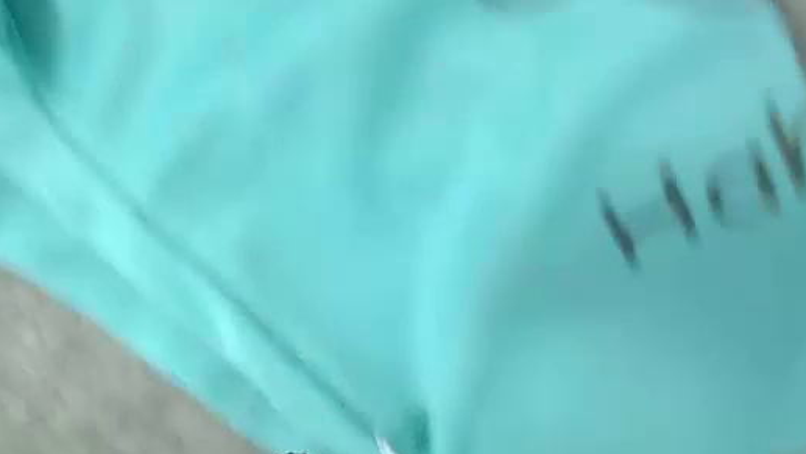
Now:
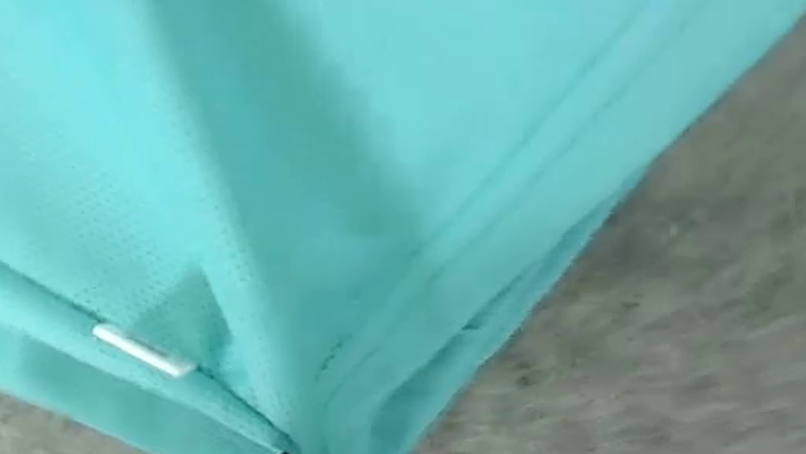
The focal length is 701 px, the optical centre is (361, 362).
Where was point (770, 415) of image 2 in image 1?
out of view
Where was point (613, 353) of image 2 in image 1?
out of view
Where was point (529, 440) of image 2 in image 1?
out of view
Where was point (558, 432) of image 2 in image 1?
out of view
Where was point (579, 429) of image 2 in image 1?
out of view
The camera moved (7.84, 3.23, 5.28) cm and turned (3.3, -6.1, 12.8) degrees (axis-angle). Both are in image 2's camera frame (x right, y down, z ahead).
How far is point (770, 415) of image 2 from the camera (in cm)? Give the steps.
Same point in image 1: out of view, so can't triangulate
Depth by eye ≈ 15.5 cm
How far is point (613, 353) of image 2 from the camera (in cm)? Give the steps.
Same point in image 1: out of view, so can't triangulate
Depth by eye ≈ 15.0 cm
